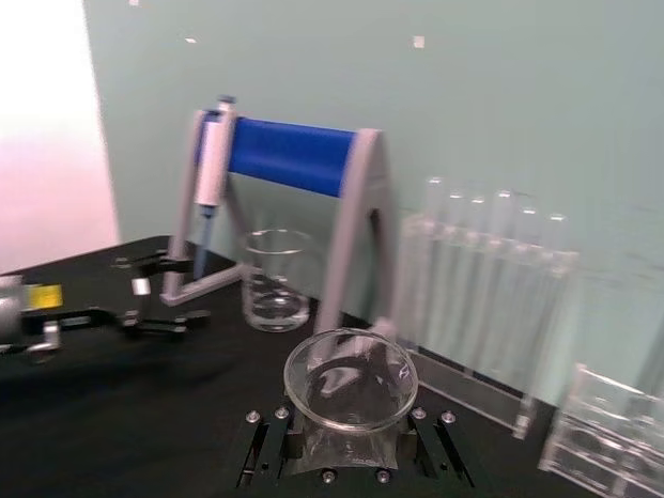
Question: How far is point (192,473) from where the picture was taken? [inches]
Answer: 14.1 inches.

Question: Of point (458,51) and point (114,214), which is a longer way from the camera?
Answer: Point (114,214).

Question: So how far away from us is point (330,314) in this picture? [inches]
Answer: 17.3 inches.

